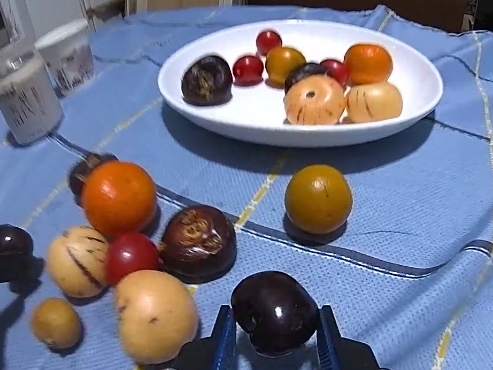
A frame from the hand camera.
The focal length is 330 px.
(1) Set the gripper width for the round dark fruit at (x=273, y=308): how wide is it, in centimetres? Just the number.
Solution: 2.5
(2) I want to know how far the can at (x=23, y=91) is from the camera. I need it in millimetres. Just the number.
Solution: 228
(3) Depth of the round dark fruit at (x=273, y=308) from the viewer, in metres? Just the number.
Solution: 0.109
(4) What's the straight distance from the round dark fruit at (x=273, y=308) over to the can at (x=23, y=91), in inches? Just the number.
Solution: 12.6
